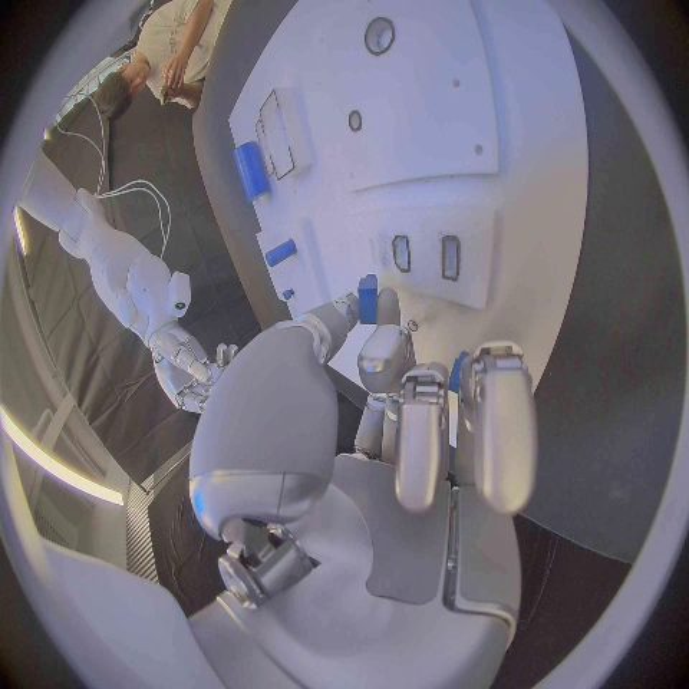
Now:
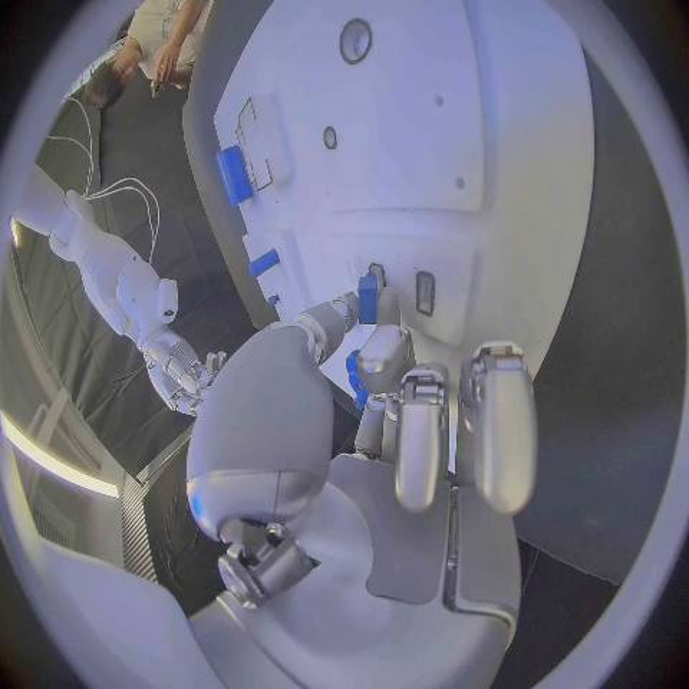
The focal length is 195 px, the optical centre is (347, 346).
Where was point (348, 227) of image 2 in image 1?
[370, 205]
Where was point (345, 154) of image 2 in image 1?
[369, 134]
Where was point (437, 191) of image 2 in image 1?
[458, 159]
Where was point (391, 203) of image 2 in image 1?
[415, 174]
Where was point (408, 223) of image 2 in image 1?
[431, 193]
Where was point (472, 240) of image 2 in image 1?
[492, 202]
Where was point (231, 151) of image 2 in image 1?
[249, 146]
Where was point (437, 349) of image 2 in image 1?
[461, 315]
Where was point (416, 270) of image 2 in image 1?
[442, 235]
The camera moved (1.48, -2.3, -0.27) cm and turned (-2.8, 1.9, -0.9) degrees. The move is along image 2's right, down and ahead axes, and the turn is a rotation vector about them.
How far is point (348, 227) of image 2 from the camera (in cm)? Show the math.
Match in image 1: (370, 205)
Lens distortion: too large to triangulate
Depth ≈ 13.5 cm
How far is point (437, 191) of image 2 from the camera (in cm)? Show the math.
Match in image 1: (458, 159)
Lens distortion: too large to triangulate
Depth ≈ 7.7 cm
